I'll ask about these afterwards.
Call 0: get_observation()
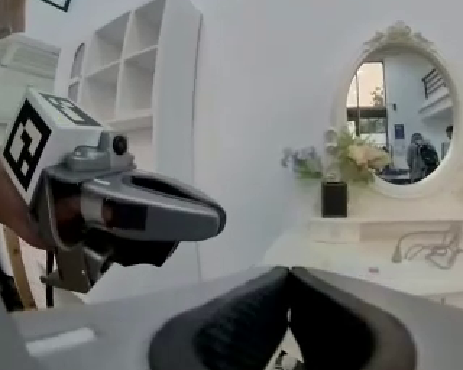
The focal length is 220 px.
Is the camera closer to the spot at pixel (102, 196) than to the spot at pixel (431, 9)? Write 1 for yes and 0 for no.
1

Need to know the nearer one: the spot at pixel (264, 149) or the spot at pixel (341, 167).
spot at pixel (341, 167)

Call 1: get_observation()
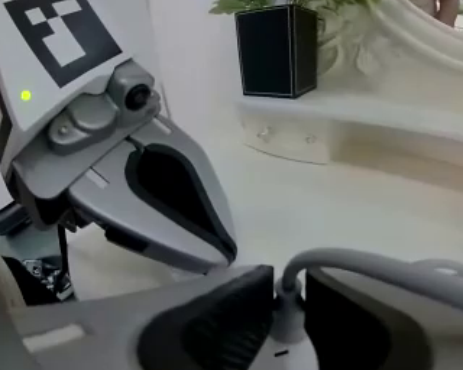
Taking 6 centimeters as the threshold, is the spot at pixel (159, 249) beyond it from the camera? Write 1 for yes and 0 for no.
1

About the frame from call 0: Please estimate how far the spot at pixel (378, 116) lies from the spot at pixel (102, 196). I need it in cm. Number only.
93.3

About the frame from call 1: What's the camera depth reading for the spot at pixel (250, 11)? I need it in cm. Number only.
23.3

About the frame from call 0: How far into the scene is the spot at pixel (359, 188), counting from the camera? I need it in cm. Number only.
75.6

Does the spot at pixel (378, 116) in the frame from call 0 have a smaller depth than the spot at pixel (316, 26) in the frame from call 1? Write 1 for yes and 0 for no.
0

